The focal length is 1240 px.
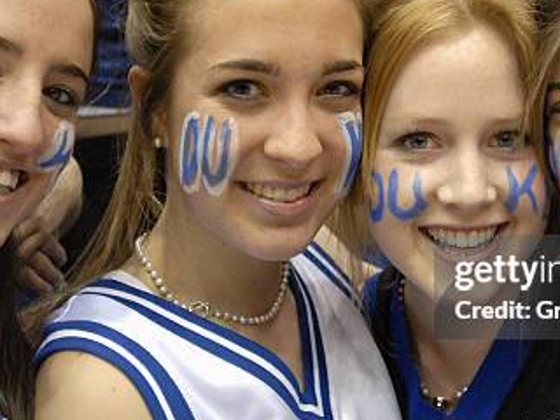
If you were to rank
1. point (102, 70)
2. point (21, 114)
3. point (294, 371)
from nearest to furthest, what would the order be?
point (21, 114) → point (294, 371) → point (102, 70)

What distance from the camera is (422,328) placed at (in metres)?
2.08

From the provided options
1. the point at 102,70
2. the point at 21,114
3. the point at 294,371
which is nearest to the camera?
the point at 21,114

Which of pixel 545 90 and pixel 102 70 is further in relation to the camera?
pixel 102 70

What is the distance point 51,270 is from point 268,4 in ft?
2.21

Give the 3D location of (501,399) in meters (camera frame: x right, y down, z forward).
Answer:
(0.35, 0.30, 1.93)

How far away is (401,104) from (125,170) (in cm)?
47

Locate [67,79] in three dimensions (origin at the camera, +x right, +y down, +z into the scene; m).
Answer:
(-0.29, -0.18, 1.68)

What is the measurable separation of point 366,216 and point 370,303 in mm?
234

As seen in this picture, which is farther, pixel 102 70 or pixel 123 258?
pixel 102 70

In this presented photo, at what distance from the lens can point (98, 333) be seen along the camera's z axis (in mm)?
1729

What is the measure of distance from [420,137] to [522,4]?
0.96ft

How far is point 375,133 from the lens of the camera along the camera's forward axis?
1.94 m

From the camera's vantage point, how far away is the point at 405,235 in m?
1.94

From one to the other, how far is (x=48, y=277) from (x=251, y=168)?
1.80 ft

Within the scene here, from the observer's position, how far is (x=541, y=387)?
1.93m

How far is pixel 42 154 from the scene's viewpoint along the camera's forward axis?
166 centimetres

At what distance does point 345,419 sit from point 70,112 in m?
0.62

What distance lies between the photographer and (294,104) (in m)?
1.79

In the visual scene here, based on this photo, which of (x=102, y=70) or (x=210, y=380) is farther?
(x=102, y=70)

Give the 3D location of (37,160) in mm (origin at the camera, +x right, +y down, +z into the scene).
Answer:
(-320, -66, 1652)

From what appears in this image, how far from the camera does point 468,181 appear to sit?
6.17 ft

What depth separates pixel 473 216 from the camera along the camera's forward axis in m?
1.91
